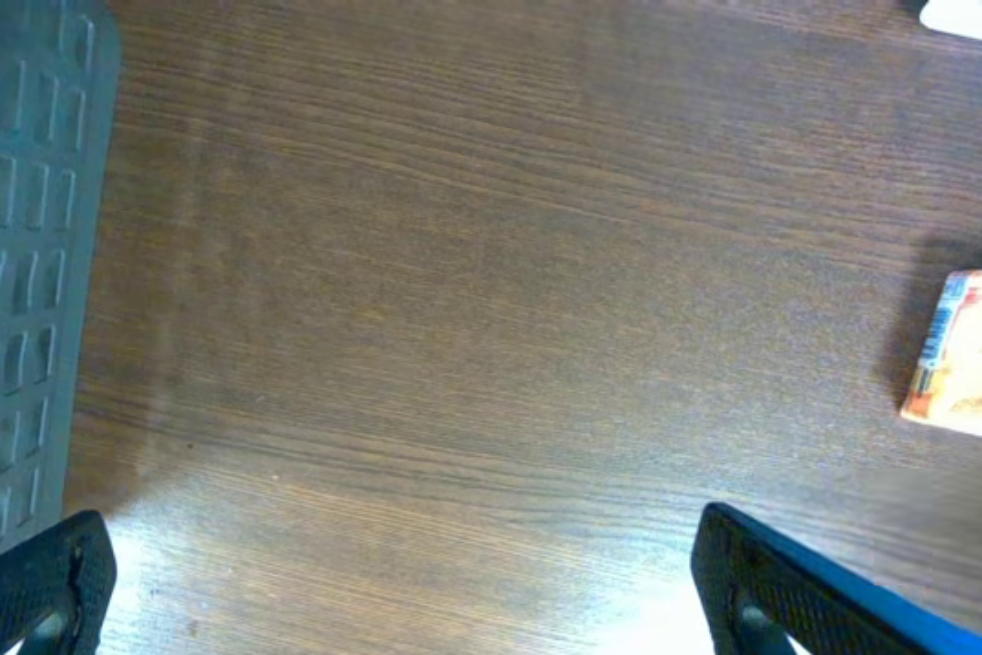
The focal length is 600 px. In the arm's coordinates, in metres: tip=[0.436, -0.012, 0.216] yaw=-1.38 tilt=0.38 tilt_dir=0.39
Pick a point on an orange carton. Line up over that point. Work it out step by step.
Orange carton: pixel (959, 348)
Spot straight below the gripper: (440, 358)
Error right in the picture ≈ 0.244 m
Error up in the picture ≈ 0.013 m
Picture right, in the arm's axes = (cos(yaw), sin(yaw)) = (cos(-1.38), sin(-1.38)) = (0.190, -0.982)
Picture up, in the arm's axes = (-sin(yaw), cos(yaw)) = (0.982, 0.190)
Move = error right × picture right + error up × picture up = 0.244 × (0.190, -0.982) + 0.013 × (0.982, 0.190) = (0.059, -0.237) m
New position = tip + move = (0.436, -0.012) + (0.059, -0.237) = (0.495, -0.249) m
Distance to move = √(0.059² + (-0.237)²) = 0.244 m
Lined up before the move (within 0.02 m)? 0.244 ≥ 0.02, so no
